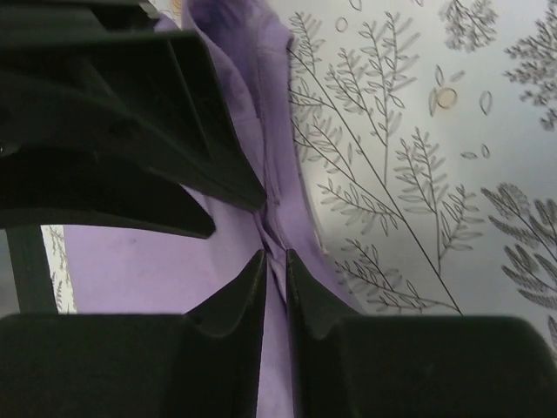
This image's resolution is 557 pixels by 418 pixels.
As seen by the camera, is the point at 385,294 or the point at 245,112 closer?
the point at 385,294

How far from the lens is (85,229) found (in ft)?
0.871

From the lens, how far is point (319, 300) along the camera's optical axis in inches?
3.51

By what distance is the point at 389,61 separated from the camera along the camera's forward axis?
0.482 ft

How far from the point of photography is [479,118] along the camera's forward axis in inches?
5.00

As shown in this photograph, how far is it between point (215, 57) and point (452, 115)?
4.86 inches

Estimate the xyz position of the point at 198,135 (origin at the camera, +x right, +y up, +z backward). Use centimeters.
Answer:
(-3.1, 3.0, -13.4)

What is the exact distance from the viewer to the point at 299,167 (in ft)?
0.584

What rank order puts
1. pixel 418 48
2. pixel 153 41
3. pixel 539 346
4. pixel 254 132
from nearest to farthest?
pixel 539 346, pixel 153 41, pixel 418 48, pixel 254 132

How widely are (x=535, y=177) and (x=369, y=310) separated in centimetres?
8.5

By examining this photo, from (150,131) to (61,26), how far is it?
33 mm

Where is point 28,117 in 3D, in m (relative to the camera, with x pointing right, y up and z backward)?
(-0.059, 0.022, -0.079)

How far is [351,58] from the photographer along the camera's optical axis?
0.157 m

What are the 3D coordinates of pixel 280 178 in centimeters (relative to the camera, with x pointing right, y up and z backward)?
(0.1, 1.8, -17.9)

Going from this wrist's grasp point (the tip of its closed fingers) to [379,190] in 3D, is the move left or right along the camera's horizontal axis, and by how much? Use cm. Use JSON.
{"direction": "right", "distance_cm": 4.6}

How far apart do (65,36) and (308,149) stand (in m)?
0.113

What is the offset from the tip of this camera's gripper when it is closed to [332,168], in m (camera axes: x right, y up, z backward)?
(0.027, 0.041, -0.017)

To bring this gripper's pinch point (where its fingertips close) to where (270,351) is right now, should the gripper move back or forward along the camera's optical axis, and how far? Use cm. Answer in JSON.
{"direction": "forward", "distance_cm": 2.5}

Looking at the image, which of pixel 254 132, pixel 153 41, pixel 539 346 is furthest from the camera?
pixel 254 132

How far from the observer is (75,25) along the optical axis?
0.291 feet

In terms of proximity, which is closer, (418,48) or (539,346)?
(539,346)

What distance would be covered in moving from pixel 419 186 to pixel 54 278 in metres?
0.416

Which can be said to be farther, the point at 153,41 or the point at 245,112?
the point at 245,112

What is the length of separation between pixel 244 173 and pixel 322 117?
5.0 cm

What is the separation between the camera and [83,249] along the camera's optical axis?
26.8 centimetres

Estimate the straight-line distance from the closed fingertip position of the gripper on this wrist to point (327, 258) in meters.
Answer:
0.033

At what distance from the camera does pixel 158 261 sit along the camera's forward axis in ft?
0.725
